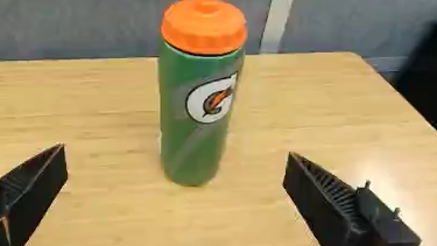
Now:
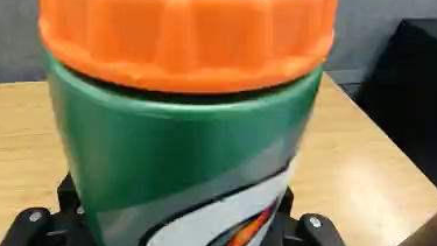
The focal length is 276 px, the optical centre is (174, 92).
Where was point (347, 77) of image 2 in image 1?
[386, 65]
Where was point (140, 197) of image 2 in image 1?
moved
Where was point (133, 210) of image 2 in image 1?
moved
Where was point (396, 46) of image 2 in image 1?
out of view
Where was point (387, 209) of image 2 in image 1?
out of view
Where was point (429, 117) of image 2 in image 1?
out of view
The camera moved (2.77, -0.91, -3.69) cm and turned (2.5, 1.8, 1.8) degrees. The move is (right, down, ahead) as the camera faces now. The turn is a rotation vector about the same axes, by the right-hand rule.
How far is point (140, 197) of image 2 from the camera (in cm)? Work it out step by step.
Same point in image 1: it moved, so can't triangulate
Estimated depth ≈ 6.4 cm
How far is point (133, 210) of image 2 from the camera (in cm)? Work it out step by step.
Same point in image 1: it moved, so can't triangulate
Estimated depth ≈ 6.7 cm
